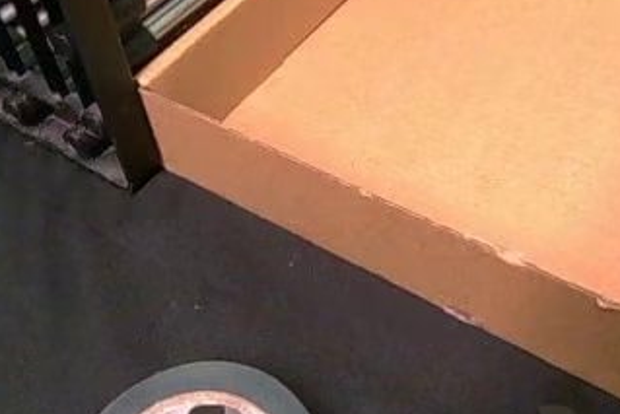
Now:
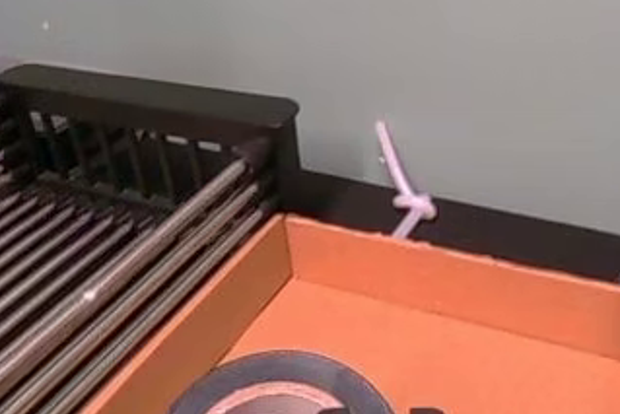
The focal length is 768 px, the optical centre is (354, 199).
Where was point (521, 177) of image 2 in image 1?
out of view
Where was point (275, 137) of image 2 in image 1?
out of view
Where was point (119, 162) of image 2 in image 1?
out of view
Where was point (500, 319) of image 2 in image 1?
out of view
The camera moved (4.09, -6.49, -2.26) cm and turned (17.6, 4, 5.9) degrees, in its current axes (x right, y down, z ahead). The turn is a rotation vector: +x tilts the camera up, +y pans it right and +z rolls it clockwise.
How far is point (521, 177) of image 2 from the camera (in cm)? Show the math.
In image 1: out of view, so can't triangulate
Depth by eye ≈ 45.6 cm
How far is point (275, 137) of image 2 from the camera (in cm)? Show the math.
In image 1: out of view, so can't triangulate
Depth by eye ≈ 38.6 cm
